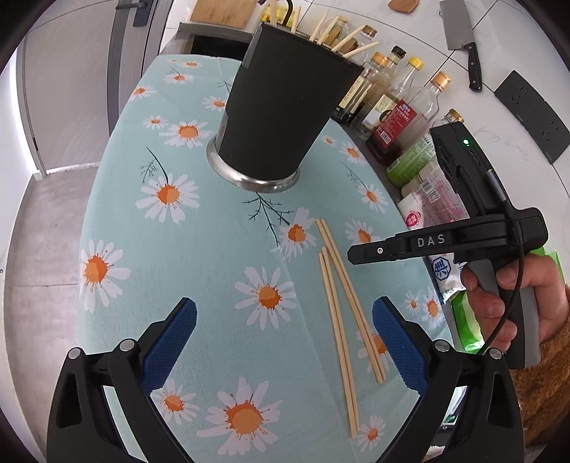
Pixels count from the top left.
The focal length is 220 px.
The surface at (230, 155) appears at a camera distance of 21 cm.
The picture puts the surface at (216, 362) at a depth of 14 cm.
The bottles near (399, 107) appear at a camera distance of 35 cm.
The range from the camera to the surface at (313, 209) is 26 cm.
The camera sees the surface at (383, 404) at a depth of 16 cm.
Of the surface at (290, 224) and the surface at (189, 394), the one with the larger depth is the surface at (290, 224).
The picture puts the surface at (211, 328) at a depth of 15 cm.
